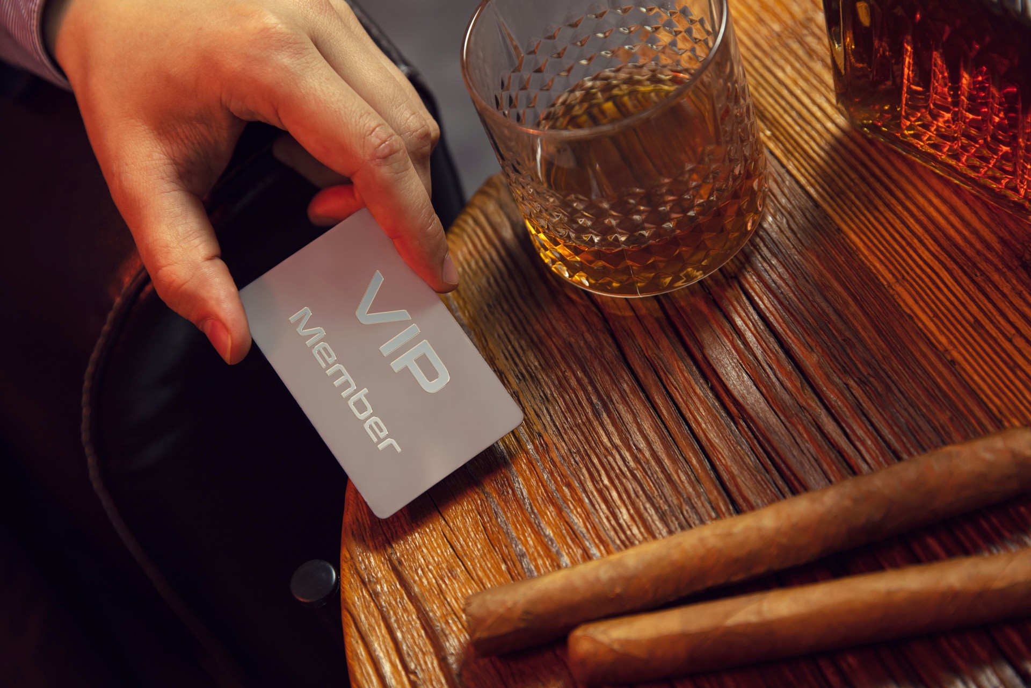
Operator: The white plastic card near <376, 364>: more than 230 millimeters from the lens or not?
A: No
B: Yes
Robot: B
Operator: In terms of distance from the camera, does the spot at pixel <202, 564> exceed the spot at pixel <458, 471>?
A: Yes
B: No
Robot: A
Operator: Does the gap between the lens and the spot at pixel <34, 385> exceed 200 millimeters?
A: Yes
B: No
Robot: A
